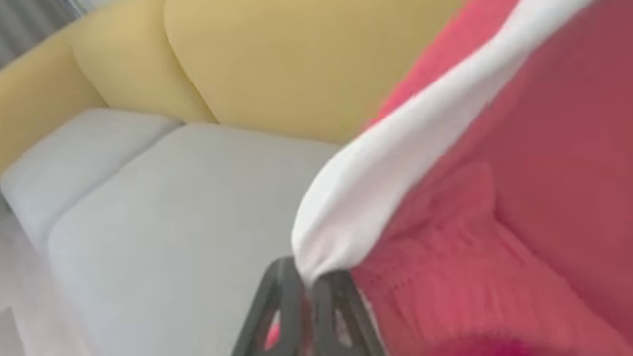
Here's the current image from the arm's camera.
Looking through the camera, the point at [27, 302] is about 2063 mm away.
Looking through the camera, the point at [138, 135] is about 1760 mm away.
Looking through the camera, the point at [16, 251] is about 2607 mm away.
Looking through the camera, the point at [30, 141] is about 2598 mm away.
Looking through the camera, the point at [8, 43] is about 3232 mm away.
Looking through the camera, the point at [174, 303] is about 819 mm away.
